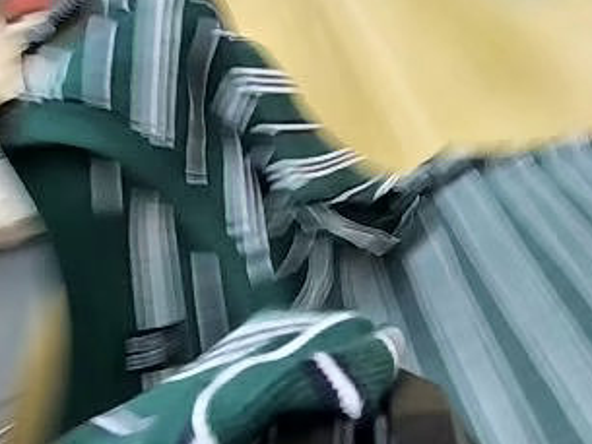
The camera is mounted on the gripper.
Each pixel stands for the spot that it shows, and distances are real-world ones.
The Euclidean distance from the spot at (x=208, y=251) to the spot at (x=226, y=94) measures 65 millimetres.
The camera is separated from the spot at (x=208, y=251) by 233 millimetres.
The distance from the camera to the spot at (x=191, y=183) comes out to 234 millimetres.
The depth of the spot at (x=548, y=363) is 210 millimetres.
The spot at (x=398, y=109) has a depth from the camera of 422 millimetres.
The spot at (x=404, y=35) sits 535 millimetres from the camera.
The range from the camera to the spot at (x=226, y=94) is 253 millimetres.
